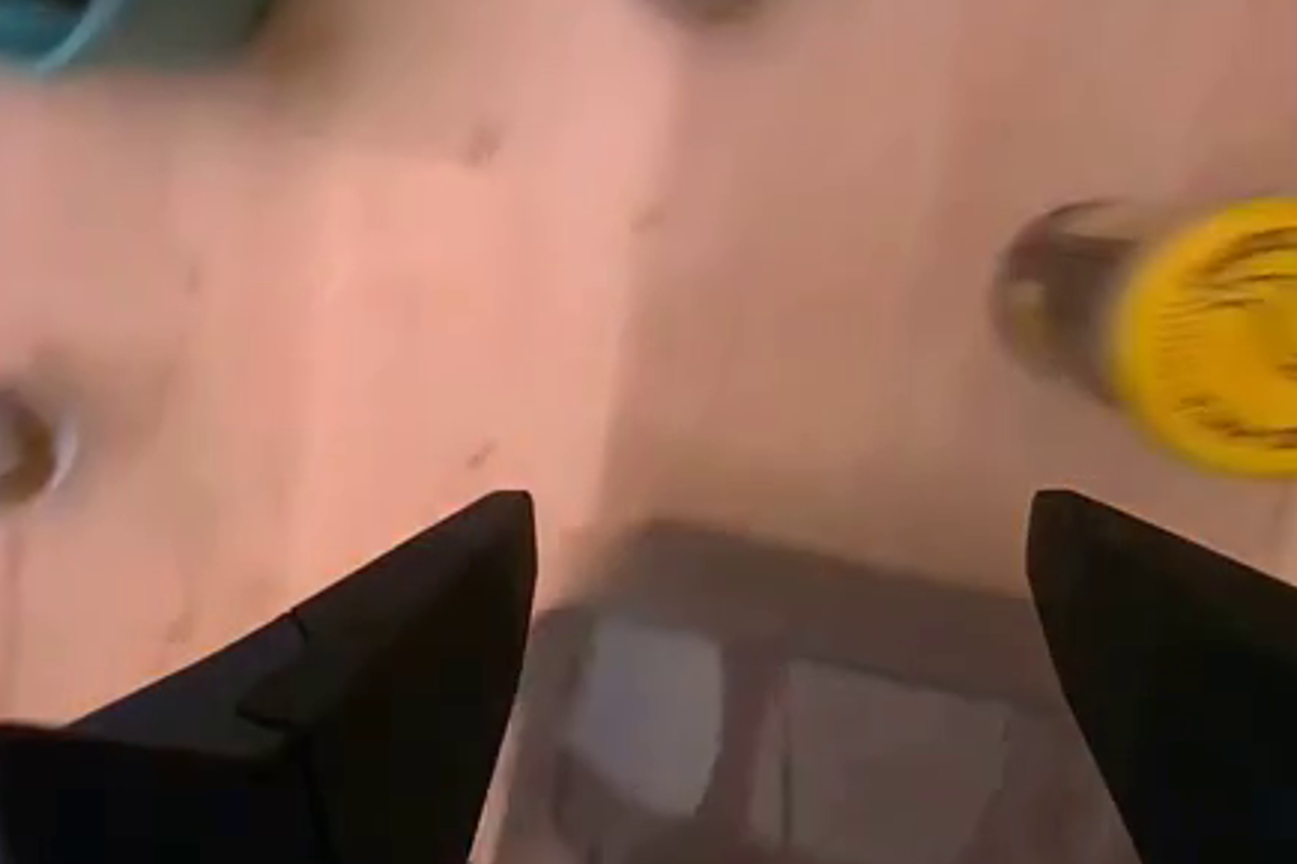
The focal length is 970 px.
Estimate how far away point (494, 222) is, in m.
0.277
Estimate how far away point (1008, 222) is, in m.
0.264
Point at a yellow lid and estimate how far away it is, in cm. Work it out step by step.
Location: (1265, 330)
Opposite edges: (1265, 201), (1265, 473)
Size in pixels = 473 - 201 = 272 px
Physical size ≈ 4.6 cm
Depth = focal length × physical size / size in pixels = 970 × 4.6 / 272 = 16.4 cm
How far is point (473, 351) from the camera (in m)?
0.284
